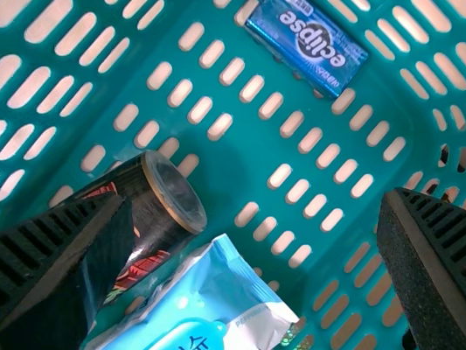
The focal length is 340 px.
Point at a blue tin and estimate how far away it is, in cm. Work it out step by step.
Position in the image: (307, 39)
Endpoints: (260, 1), (350, 79)
Size in the image = √((350 - 260)² + (79 - 1)²) = 119 px
Physical size ≈ 7.5 cm
Distance = focal length × physical size / size in the image = 340 × 7.5 / 119 = 21.4 cm
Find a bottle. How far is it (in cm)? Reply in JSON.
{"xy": [164, 206], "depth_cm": 18.3}
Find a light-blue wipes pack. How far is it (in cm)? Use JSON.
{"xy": [195, 315], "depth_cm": 20.6}
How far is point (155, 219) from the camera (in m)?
0.18
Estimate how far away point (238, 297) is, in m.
0.22
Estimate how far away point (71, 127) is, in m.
0.21
